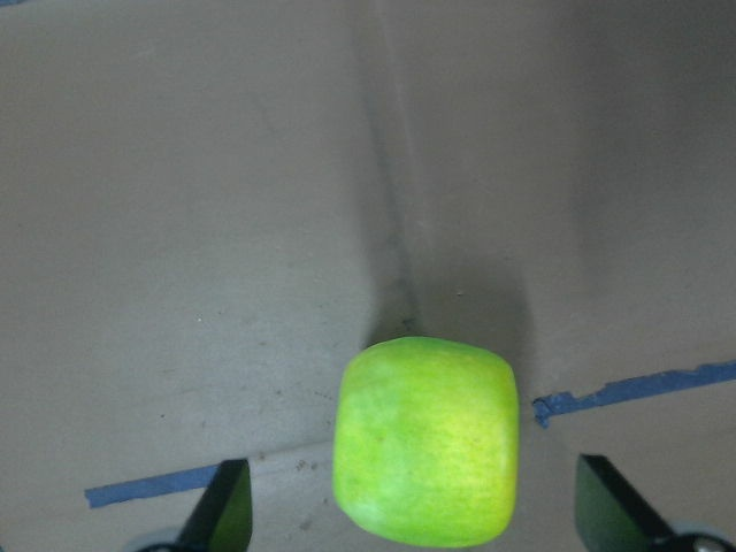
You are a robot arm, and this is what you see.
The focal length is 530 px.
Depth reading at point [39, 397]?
258 millimetres
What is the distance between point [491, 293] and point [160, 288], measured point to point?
154 millimetres
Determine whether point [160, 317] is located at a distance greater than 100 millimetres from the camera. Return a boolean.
true
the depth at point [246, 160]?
241 millimetres
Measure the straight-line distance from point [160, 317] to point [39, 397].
74 millimetres
